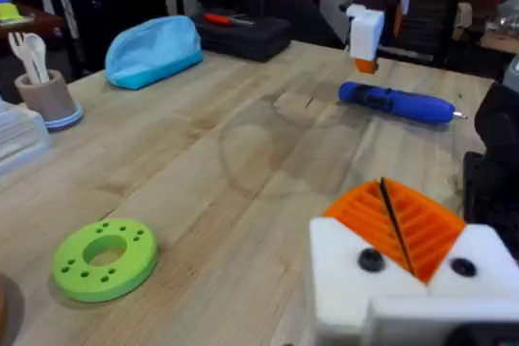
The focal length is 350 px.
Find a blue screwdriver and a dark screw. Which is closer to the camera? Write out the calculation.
Blue screwdriver: pixel (424, 109), depth: about 59.6 cm
Dark screw: pixel (370, 260), depth: about 11.0 cm
Compare the depths: 11.0 < 59.6
Answer: dark screw
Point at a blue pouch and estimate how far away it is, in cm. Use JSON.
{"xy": [155, 49], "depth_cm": 66.7}
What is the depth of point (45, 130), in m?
0.467
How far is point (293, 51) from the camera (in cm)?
87.9
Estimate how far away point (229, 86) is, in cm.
68.3
